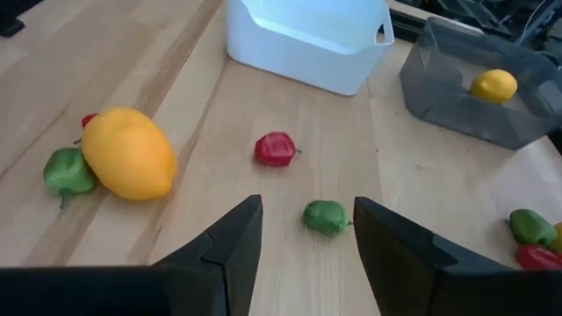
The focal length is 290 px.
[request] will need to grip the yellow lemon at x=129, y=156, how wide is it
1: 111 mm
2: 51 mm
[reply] 2
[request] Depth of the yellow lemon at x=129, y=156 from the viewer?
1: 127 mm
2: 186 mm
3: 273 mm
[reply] 2
